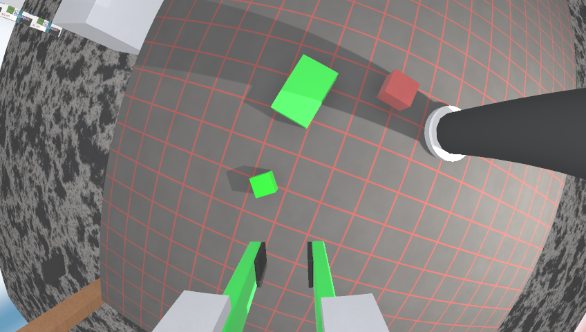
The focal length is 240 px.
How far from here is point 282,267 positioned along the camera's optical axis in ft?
1.26

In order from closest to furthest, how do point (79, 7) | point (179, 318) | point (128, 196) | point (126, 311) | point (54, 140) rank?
point (179, 318), point (128, 196), point (126, 311), point (79, 7), point (54, 140)

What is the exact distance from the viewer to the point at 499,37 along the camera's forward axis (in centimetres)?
31.7

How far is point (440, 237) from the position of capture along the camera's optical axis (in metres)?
0.36

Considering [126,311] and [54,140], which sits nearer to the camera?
[126,311]

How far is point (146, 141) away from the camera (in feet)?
1.27

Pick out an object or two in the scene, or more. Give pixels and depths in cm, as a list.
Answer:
- block (305, 91): 32.6 cm
- cube (263, 184): 34.4 cm

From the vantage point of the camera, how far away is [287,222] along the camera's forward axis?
1.238ft

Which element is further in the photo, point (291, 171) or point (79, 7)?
point (79, 7)

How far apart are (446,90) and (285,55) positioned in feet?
0.90

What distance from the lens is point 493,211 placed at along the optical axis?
1.139 ft

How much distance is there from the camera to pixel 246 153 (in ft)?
1.23

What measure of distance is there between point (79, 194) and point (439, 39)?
214.5cm

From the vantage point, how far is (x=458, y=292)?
14.33 inches

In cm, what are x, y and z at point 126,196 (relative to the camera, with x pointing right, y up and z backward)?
(-32.8, -6.1, -40.0)

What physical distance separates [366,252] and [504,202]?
30.2 cm

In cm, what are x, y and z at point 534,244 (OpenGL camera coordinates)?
(56.0, -18.2, -34.1)

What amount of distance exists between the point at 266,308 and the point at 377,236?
0.787 feet
